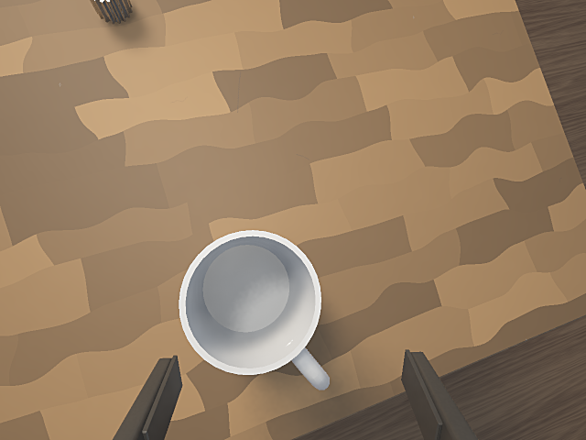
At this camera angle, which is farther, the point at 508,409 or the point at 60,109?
the point at 508,409

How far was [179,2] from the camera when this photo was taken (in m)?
0.28

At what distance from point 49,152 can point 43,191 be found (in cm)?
2.8

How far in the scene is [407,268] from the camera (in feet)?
0.93

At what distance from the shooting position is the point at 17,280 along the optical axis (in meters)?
0.23

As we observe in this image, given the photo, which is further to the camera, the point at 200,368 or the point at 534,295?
the point at 534,295

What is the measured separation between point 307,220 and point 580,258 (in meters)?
0.25

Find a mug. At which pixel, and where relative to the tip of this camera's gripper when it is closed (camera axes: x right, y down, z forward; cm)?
(253, 305), offset (-2.9, 1.2, 13.4)

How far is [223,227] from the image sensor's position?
0.26 metres

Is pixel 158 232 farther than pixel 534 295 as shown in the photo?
No

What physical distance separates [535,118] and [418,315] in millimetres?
216

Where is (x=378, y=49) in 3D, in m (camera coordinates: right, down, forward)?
(0.075, -0.149, 0.302)

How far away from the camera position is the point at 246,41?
0.929 feet

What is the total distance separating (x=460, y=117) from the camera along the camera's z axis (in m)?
0.31

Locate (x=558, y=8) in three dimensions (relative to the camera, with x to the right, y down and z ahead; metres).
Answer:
(1.022, -0.811, 1.321)

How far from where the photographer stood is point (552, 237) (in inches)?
12.11

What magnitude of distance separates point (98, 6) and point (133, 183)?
0.427ft

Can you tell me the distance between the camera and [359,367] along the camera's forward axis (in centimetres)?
26.6
